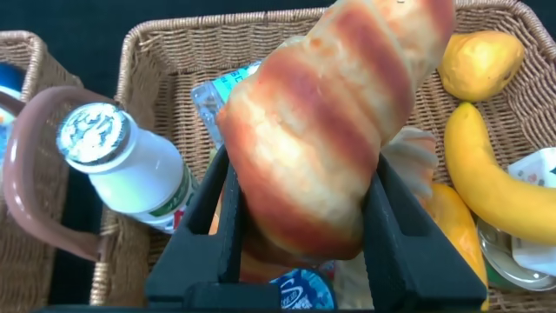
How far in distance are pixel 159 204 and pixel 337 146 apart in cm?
12.5

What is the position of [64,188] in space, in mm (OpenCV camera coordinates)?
(-204, 28, 269)

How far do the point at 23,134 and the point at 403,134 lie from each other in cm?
22.2

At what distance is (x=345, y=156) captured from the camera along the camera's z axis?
92mm

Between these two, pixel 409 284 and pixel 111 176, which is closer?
pixel 409 284

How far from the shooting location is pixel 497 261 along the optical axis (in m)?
0.205

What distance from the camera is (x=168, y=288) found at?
6.8 cm

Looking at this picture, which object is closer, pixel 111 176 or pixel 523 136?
pixel 111 176

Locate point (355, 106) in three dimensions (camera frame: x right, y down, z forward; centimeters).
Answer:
(2.6, -1.7, 9.3)

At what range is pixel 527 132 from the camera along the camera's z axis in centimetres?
29.1

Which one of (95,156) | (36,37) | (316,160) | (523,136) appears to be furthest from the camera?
(523,136)

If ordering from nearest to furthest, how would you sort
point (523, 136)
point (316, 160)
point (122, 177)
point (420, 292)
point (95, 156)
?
point (420, 292), point (316, 160), point (95, 156), point (122, 177), point (523, 136)

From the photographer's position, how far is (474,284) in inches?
2.79

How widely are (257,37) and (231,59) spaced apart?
4.0 cm

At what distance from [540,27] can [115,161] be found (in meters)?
0.389

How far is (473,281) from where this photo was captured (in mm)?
72

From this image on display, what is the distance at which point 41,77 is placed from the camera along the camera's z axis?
9.86 inches

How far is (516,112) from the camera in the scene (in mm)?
300

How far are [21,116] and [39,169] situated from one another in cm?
10.5

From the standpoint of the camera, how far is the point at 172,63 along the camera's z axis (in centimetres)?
30.9

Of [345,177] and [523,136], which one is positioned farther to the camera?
[523,136]

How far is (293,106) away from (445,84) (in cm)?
28.2

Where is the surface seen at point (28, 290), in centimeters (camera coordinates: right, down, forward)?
(-19.2, 10.1, 21.6)
